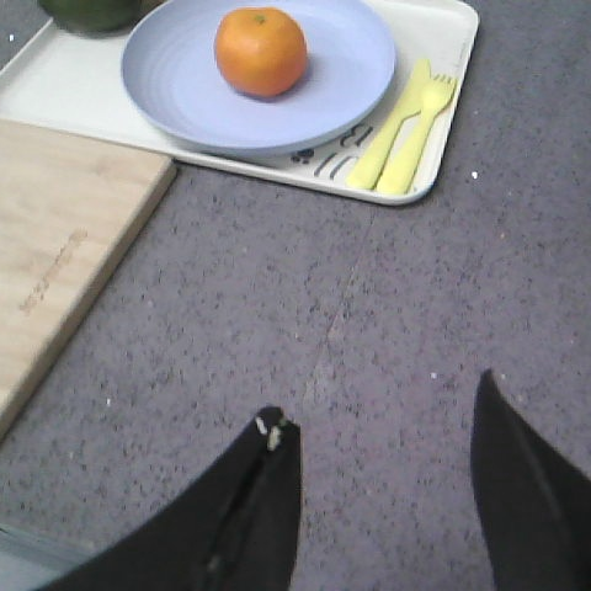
offset from gripper axis to the orange near (x=261, y=51) ... Left 8.9 centimeters, then up 7.2 centimeters.
the orange near (x=261, y=51) ahead of fingertips along the tool axis ... 39.8 centimeters.
